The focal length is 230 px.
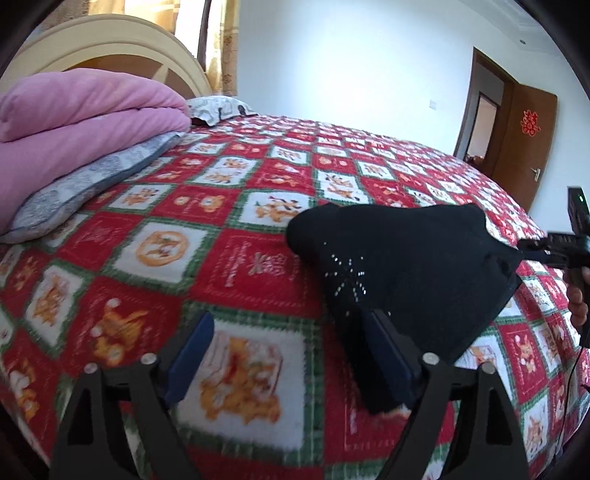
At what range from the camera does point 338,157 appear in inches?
19.39

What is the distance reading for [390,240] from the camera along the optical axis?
163mm

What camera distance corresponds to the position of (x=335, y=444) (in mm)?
89

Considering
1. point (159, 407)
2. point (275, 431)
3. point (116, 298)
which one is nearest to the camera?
point (159, 407)

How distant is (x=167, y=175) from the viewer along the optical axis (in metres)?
0.321

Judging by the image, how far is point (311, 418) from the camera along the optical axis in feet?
0.329

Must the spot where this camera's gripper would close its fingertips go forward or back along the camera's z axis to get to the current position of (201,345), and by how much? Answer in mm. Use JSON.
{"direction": "back", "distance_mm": 37}

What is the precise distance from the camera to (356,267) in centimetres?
14.2

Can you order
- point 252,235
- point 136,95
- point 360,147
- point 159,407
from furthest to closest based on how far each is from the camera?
point 360,147 > point 136,95 > point 252,235 > point 159,407

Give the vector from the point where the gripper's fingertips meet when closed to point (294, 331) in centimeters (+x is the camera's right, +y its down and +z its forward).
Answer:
(0.5, 1.6, 1.0)

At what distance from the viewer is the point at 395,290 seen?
137 mm

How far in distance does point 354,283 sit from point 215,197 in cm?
20.5

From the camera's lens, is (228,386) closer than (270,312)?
Yes

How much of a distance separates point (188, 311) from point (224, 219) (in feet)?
0.380

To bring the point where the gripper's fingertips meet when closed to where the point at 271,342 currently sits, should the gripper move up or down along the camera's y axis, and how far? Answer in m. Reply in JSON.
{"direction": "down", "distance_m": 0.021}

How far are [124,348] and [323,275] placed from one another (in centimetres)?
14.4

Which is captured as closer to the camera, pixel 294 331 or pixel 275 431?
pixel 275 431

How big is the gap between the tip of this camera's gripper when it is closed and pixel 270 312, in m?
0.023

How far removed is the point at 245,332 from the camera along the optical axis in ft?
0.446

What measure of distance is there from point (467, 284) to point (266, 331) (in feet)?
0.548

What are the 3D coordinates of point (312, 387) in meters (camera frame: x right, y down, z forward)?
(0.014, 0.078, 0.114)

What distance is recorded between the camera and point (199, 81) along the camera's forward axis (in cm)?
101.5

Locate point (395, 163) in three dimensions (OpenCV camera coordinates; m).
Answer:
(0.308, -0.255, 0.561)

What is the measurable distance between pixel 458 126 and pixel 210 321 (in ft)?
9.445

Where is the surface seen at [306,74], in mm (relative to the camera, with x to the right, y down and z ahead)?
(171, -1652, 1623)

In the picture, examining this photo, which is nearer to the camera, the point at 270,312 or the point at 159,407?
the point at 159,407

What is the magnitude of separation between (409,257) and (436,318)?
51mm
